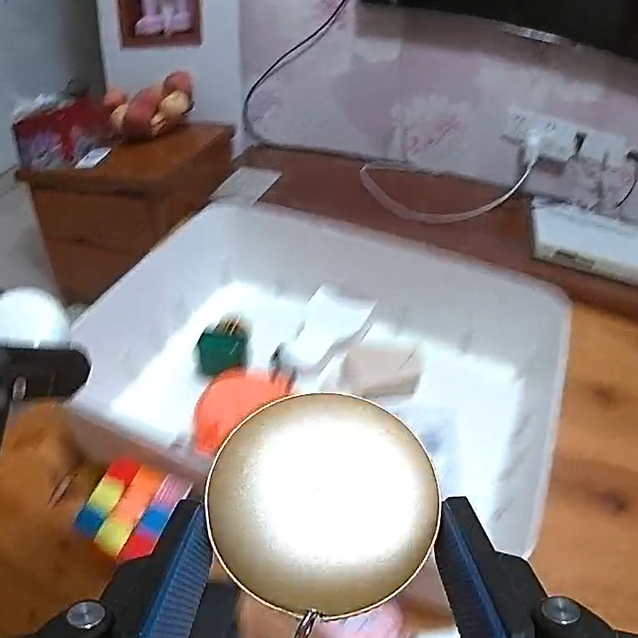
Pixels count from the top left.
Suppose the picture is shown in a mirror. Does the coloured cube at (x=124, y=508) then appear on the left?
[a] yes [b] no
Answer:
b
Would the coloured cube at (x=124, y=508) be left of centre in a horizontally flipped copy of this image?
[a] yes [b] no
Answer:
b
